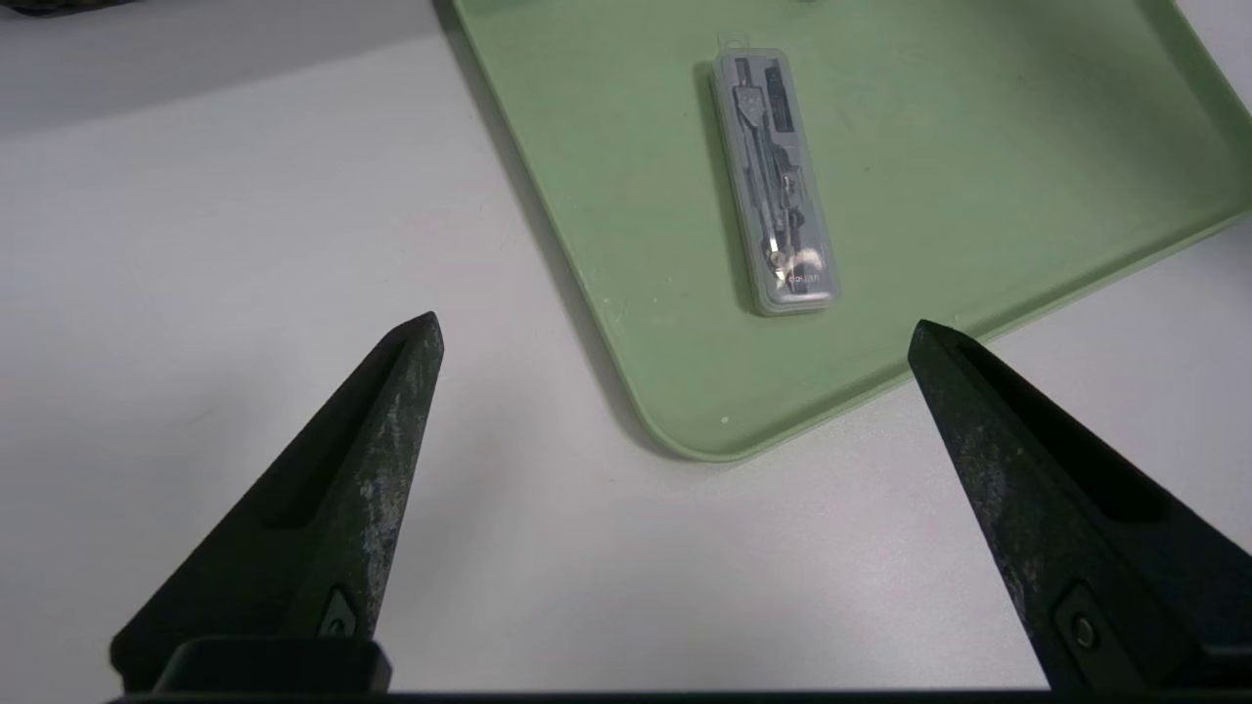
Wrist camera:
Along the camera's viewing axis, the case is 273 millimetres out.
In reality, the case is 37 millimetres wide.
